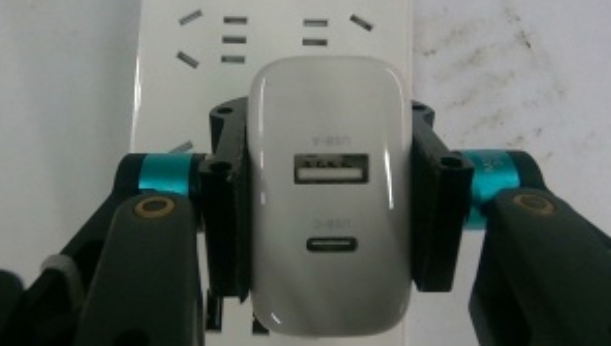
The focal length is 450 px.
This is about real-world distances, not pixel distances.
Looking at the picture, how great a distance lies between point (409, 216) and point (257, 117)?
38mm

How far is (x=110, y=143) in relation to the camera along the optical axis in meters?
0.17

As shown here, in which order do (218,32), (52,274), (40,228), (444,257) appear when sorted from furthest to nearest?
(40,228), (218,32), (444,257), (52,274)

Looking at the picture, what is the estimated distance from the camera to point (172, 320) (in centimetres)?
5.3

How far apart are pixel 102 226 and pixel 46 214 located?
10.4 centimetres

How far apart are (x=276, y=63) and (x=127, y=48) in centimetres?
9.7

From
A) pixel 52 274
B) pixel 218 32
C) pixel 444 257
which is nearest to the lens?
pixel 52 274

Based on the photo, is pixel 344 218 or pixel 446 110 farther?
pixel 446 110

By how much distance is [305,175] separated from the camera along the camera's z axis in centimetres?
9.4

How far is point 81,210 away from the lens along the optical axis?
0.16 m

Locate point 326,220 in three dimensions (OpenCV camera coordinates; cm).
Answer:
(0.4, 1.0, 9.4)

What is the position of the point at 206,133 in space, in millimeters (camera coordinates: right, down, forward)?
(-31, -12, 137)

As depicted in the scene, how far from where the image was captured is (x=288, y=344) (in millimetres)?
133

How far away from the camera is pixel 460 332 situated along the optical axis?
0.538 ft

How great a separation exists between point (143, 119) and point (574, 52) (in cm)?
15.7

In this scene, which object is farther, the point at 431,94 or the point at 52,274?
the point at 431,94

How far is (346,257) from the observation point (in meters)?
0.09

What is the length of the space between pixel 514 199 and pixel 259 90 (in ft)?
0.17

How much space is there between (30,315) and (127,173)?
36mm

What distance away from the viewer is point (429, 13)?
17.1 centimetres

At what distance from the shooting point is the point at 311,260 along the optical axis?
3.69 inches

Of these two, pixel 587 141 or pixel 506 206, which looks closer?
pixel 506 206

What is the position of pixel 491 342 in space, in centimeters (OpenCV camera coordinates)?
(3.1, 2.8, 7.8)
